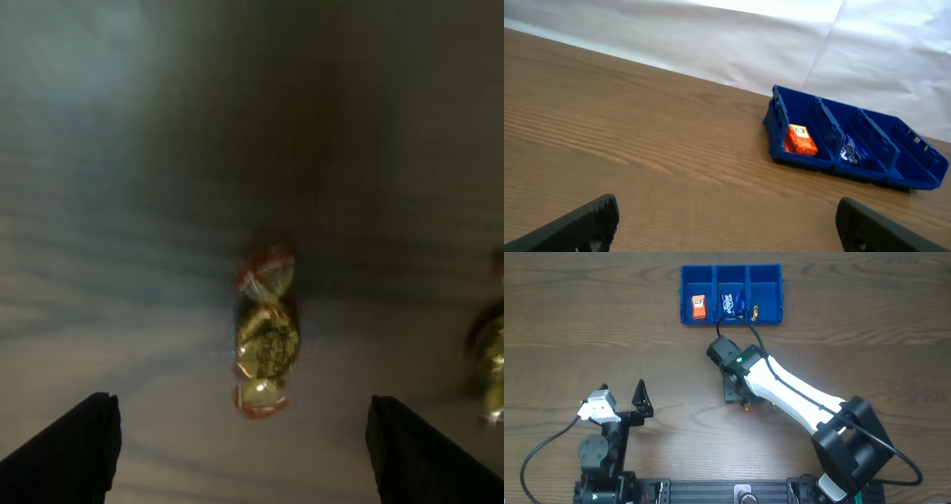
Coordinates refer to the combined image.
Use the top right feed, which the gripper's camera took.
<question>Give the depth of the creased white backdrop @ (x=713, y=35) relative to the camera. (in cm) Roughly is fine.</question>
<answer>55 centimeters or so.</answer>
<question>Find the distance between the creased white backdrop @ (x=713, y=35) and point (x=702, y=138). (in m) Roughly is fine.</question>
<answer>Somewhere around 0.28 meters.</answer>
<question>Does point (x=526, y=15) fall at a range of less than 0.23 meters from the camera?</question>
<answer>No.</answer>
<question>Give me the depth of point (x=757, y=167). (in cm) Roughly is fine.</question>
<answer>Somewhere near 38 centimeters.</answer>
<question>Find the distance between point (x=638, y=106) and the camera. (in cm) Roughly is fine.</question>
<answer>Close to 44 centimeters.</answer>
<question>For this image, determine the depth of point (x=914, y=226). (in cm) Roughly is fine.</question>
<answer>About 35 centimeters.</answer>
